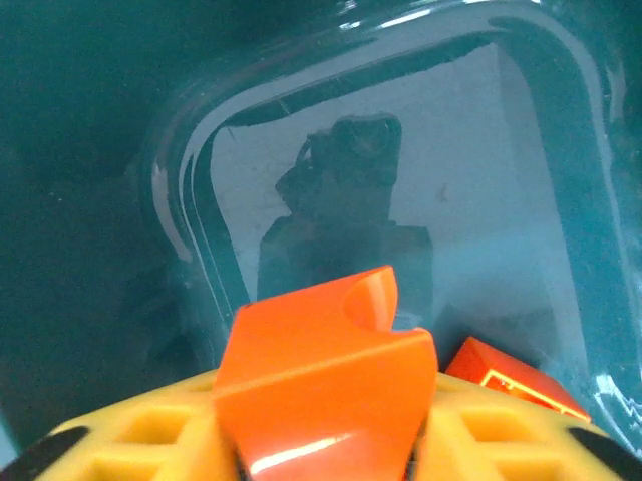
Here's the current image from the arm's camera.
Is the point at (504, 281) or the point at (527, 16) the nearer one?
The point at (527, 16), I think.
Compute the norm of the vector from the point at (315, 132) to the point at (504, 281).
Around 7.5 centimetres.
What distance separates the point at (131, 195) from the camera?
11.0 centimetres, roughly.
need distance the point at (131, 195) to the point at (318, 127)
The distance is about 5.7 centimetres.
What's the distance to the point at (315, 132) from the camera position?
The point at (315, 132) sits about 11.7 centimetres away.
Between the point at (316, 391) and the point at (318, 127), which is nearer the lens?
The point at (316, 391) is nearer.
